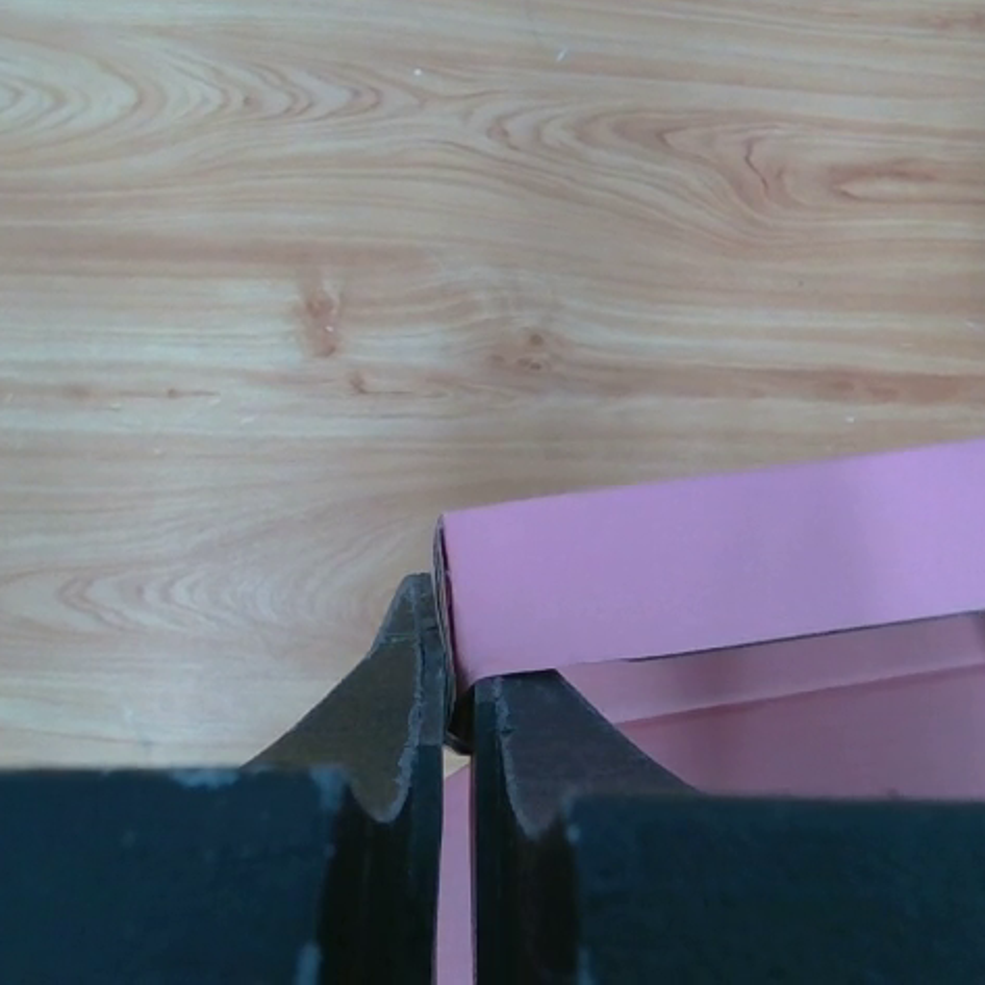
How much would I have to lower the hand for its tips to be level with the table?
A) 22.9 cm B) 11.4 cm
A
